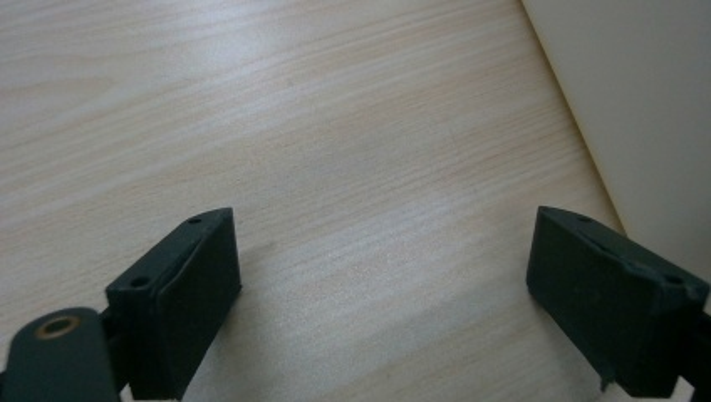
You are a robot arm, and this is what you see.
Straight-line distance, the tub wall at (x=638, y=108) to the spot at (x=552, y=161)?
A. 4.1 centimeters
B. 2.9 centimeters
B
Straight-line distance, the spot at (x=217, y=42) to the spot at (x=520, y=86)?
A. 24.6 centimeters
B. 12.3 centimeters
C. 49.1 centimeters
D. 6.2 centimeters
B
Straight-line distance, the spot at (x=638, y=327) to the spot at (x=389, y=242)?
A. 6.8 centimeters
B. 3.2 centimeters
A
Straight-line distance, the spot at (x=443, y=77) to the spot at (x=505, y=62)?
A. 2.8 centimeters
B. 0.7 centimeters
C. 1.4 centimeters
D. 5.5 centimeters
A
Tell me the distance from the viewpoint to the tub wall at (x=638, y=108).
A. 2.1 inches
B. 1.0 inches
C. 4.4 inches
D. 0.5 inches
C
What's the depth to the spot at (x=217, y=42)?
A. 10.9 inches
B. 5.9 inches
B
